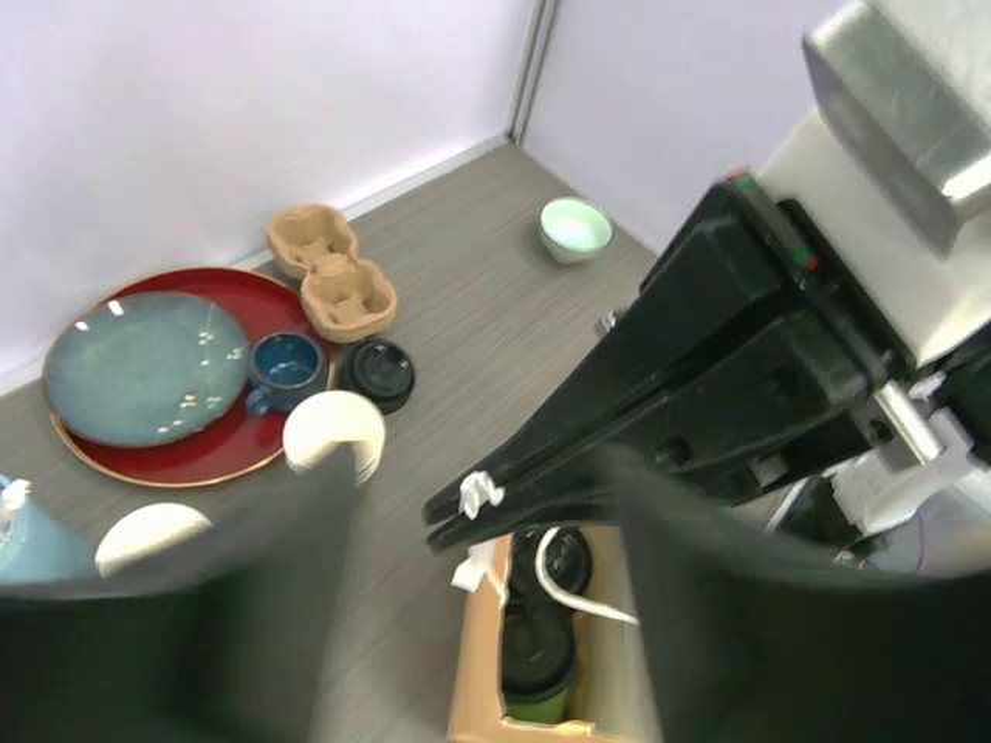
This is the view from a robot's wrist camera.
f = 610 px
The lateral offset of the green cup at x=538, y=635 from the gripper fingertips is 1.4 inches to the right.
Along where the gripper points, the separation between its tips and the green cup at x=538, y=635 is 2.6 inches.
